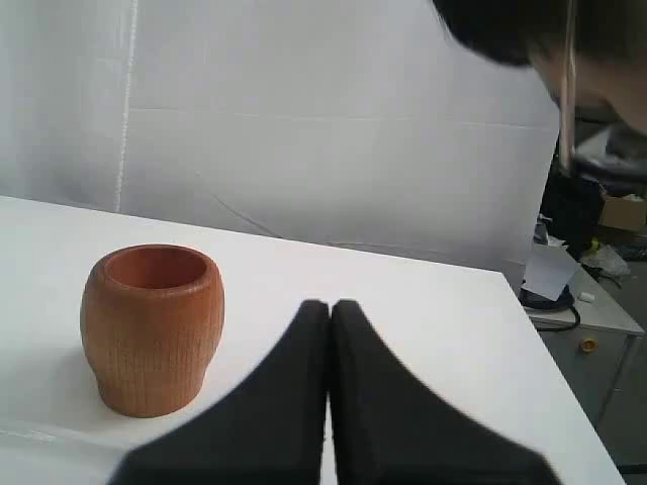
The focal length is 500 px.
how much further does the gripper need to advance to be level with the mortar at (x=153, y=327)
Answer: Approx. 20.4 cm.
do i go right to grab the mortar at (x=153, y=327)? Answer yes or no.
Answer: no
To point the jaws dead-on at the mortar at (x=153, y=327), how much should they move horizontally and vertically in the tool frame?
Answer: Left: 11.8 cm / down: 11.8 cm.
